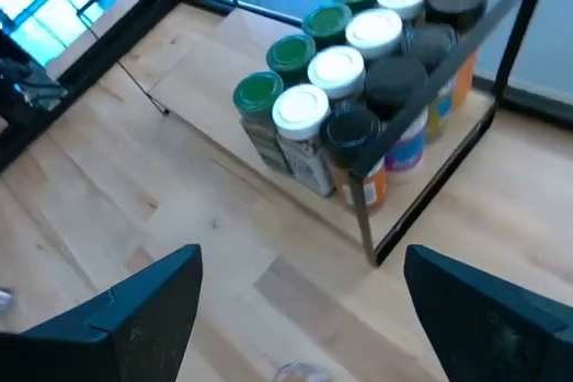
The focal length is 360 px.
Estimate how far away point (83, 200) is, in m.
0.529
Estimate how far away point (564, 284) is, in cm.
29.5
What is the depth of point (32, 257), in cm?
50.7
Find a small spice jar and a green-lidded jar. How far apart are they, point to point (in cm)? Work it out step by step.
Small spice jar: at (336, 66), depth ≈ 28.2 cm
Green-lidded jar: at (293, 50), depth ≈ 30.8 cm
Difference in the image plane ≈ 4.1 cm
Depth difference = 30.8 - 28.2 = 2.6 cm
Straight-line distance = √(difference in the image plane² + depth difference²) = √(4.1² + 2.6²) = 4.9 cm
